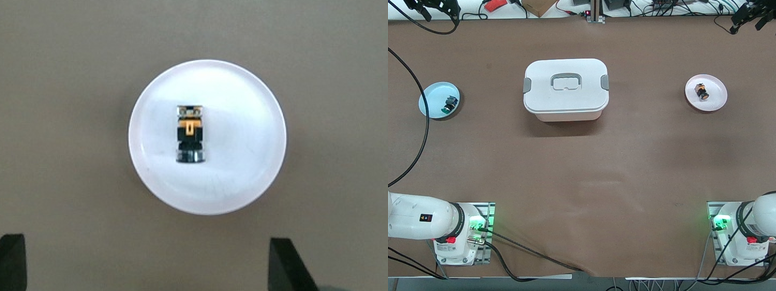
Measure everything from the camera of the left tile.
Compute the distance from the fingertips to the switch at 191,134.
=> 306 mm
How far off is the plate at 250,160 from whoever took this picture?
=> 498 mm
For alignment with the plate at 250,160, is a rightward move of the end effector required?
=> yep
